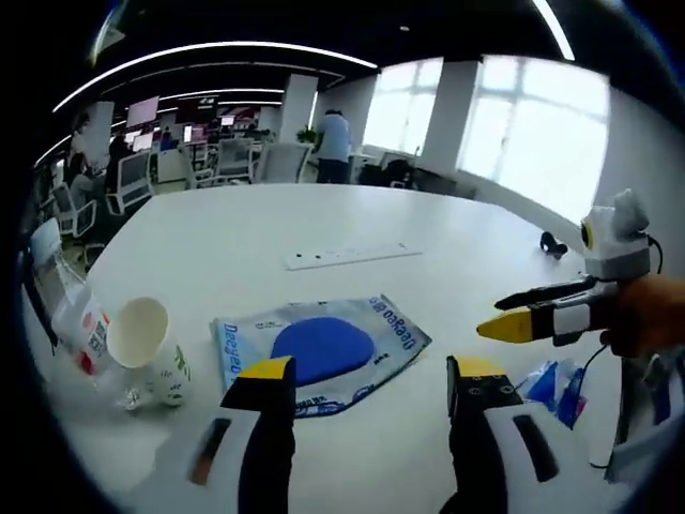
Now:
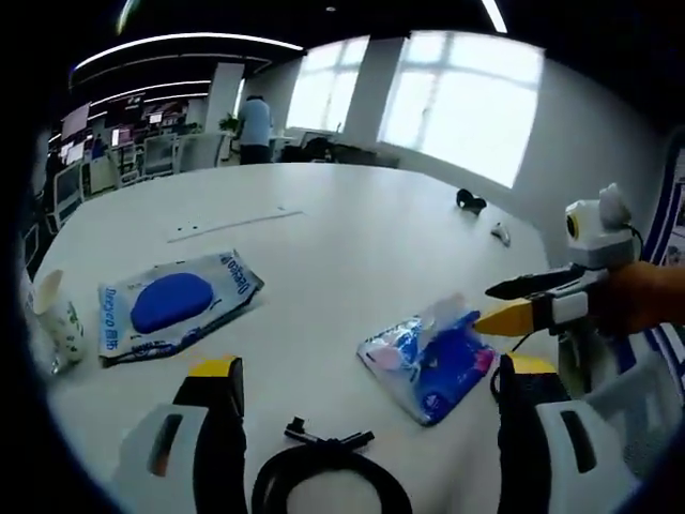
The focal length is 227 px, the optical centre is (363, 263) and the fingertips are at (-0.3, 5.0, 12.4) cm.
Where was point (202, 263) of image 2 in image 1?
[351, 309]
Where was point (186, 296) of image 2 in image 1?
[343, 346]
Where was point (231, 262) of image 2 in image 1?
[387, 312]
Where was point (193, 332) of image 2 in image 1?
[365, 390]
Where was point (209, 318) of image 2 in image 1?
[379, 375]
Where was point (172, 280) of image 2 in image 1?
[319, 324]
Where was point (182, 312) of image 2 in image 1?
[343, 365]
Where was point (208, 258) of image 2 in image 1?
[355, 303]
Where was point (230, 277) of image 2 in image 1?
[390, 329]
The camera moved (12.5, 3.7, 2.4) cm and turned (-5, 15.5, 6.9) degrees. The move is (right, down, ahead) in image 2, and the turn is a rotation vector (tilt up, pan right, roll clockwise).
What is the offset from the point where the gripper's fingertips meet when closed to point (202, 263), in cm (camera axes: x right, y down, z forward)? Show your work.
Same point in image 1: (351, 309)
Lens distortion: too large to triangulate
Estimated depth: about 23.9 cm
Right of the camera: about -20.8 cm
Down from the camera: about 0.0 cm
From the fingertips = (right, down, depth) - fingertips = (-20.8, 0.0, 23.9) - (-0.3, 5.0, 12.4) = (-20.5, -5.0, 11.5) cm
Would the fingertips close on that exact spot? no
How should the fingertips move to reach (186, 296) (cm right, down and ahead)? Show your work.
Same point in image 1: (343, 346)
Lens distortion: too large to triangulate
Estimated depth: about 19.1 cm
Right of the camera: about -19.4 cm
Down from the camera: about 3.5 cm
From the fingertips = (right, down, depth) - fingertips = (-19.4, 3.5, 19.1) - (-0.3, 5.0, 12.4) = (-19.1, -1.5, 6.7) cm
Would the fingertips close on that exact spot? no
